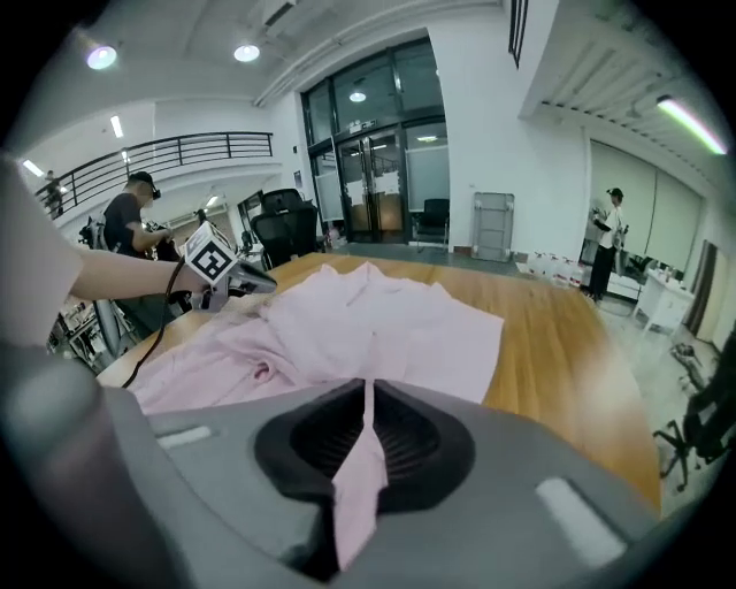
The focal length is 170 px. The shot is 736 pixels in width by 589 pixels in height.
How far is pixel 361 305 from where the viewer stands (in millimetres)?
336

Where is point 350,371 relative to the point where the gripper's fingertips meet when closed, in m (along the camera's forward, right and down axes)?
(0.094, -0.016, 0.040)

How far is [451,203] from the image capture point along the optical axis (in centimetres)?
265.2

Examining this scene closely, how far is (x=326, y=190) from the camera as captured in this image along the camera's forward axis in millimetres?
4180

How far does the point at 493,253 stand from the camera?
98.04 inches

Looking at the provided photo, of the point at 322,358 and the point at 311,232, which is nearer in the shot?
the point at 322,358

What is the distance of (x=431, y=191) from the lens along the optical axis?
3.009 meters

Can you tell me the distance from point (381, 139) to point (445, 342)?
425.1 cm

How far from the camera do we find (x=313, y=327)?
0.279 m

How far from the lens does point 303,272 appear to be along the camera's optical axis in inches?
22.10

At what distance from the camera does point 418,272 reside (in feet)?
1.530

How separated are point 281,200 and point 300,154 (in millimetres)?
4039

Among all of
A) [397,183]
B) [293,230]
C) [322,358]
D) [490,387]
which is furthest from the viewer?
[397,183]

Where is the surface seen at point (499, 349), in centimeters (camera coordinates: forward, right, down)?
(20.3, 18.2, 7.6)

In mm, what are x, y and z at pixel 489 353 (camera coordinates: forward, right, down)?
(195, 158, 78)

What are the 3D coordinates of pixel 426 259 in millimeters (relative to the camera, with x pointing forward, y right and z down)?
(2899, 985, -612)

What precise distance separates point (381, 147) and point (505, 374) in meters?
4.260

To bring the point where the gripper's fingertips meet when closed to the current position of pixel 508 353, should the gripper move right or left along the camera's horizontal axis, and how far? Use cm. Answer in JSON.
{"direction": "right", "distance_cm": 19.9}

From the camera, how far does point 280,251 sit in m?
1.318

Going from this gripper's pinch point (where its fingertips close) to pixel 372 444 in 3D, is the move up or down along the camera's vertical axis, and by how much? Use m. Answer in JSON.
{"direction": "down", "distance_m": 0.081}

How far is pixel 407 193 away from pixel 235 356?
12.706 ft

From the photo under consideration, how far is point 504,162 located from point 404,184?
189.8 cm

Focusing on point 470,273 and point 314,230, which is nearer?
point 470,273

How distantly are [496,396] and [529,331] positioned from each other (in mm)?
146

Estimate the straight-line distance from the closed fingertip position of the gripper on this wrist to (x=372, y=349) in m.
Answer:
0.130

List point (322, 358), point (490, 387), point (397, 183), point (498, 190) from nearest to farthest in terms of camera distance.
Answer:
1. point (490, 387)
2. point (322, 358)
3. point (498, 190)
4. point (397, 183)
